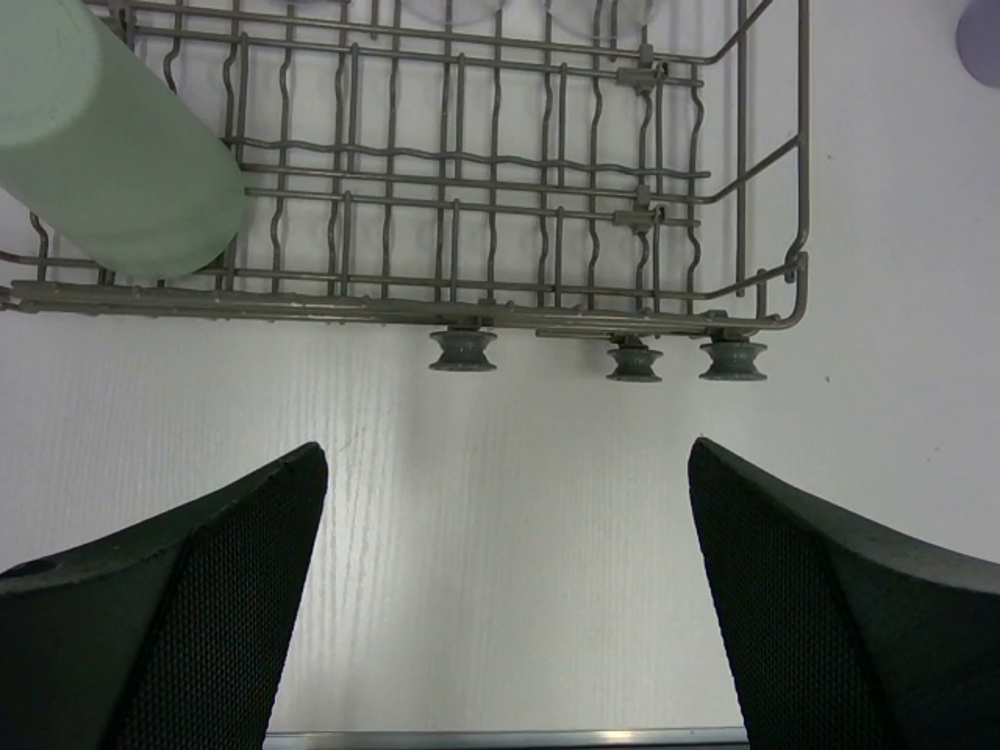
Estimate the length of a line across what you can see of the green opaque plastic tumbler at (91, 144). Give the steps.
Real size ≈ 6.9 cm
Opposite edges: (28, 210), (157, 78)
Size in pixels = √((157 - 28)² + (210 - 78)²) = 185 px
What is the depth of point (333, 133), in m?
0.34
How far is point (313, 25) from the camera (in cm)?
33.4
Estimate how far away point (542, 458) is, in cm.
34.4
